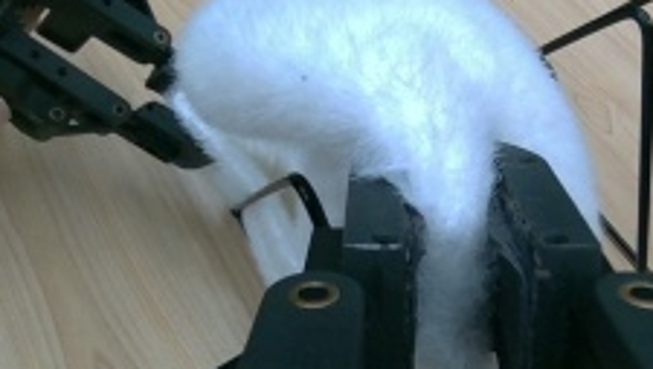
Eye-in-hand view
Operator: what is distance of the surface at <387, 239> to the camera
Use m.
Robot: 0.080 m
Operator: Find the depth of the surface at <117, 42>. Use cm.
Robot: 25.9 cm
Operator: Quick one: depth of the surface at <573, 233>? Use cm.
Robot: 7.5 cm
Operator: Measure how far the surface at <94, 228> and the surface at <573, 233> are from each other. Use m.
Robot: 0.291 m
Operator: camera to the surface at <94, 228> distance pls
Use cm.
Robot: 32.8 cm
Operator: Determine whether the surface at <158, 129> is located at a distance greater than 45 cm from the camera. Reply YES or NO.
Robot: NO
